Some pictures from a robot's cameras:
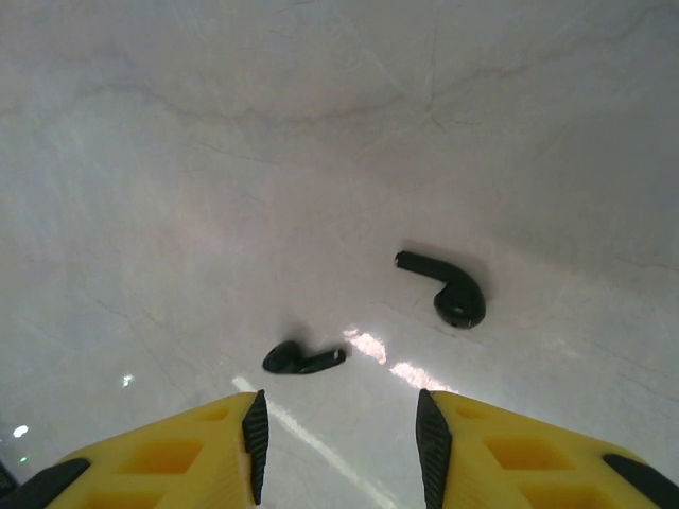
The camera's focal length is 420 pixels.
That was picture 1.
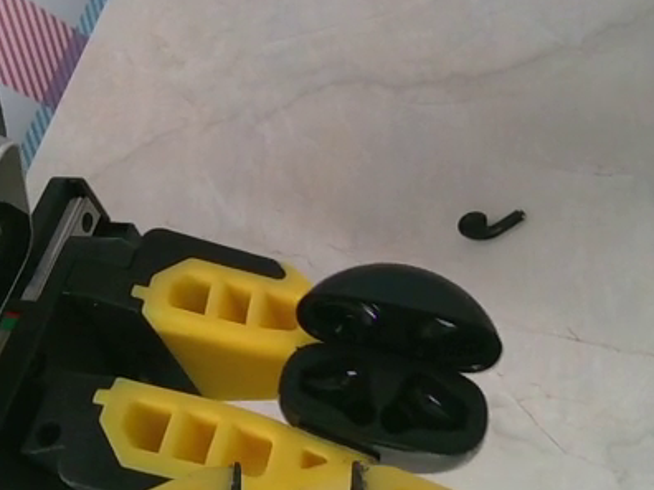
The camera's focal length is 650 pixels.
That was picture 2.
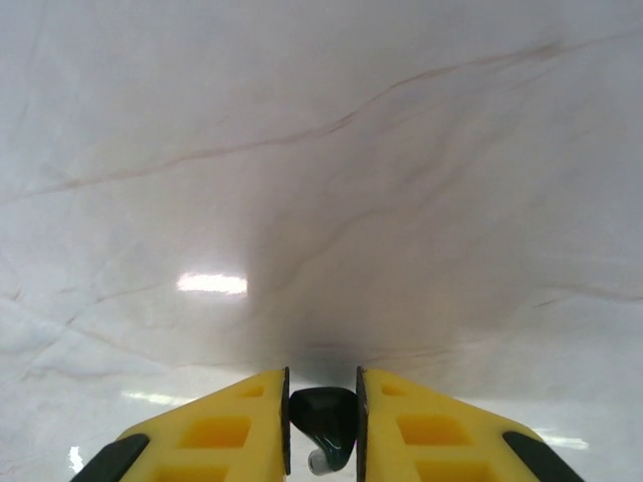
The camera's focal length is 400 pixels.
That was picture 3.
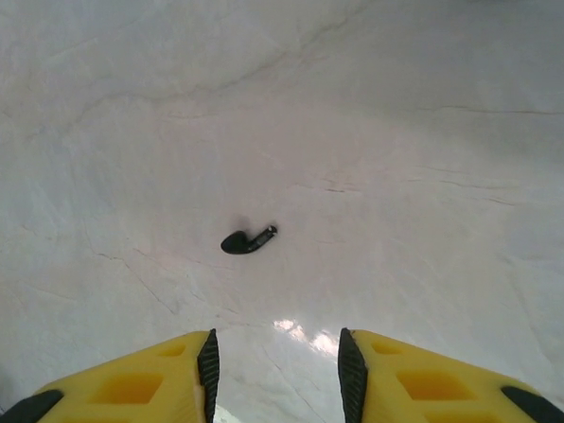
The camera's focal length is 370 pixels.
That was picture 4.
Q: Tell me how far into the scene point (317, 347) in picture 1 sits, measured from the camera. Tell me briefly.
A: Around 16.6 cm.
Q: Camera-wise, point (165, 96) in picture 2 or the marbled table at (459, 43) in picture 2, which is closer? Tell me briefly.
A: It's the marbled table at (459, 43) in picture 2.
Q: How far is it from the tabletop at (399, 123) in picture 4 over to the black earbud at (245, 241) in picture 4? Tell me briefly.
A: Close to 10.3 cm.
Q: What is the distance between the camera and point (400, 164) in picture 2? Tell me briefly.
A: Somewhere near 38.4 cm.
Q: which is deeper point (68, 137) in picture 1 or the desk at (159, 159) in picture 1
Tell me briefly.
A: Point (68, 137) in picture 1, I'd say.
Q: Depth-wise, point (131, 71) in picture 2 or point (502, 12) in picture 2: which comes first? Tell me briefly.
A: point (502, 12) in picture 2
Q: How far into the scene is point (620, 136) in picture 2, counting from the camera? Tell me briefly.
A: Approximately 31.9 cm.
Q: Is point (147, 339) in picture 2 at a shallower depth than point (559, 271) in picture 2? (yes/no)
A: yes
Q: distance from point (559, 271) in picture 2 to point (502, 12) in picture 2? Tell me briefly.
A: Somewhere around 15.6 cm.
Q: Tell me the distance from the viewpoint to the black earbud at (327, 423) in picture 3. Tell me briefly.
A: 8.9 cm or so.
